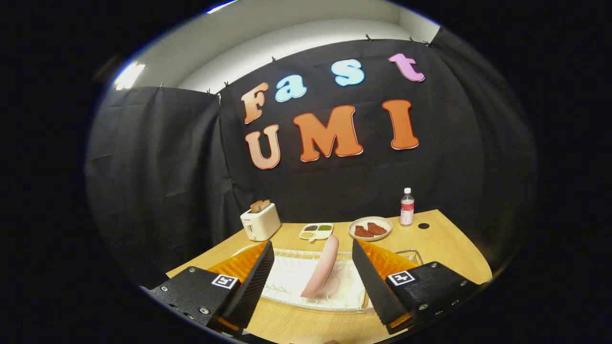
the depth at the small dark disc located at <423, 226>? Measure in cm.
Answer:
51.2 cm, roughly.
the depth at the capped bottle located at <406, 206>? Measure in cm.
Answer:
54.7 cm, roughly.
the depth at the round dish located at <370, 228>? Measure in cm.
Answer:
60.8 cm, roughly.
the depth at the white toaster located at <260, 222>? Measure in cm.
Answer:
64.1 cm, roughly.
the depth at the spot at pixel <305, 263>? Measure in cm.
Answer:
45.4 cm, roughly.
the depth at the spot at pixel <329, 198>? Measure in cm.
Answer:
84.6 cm, roughly.
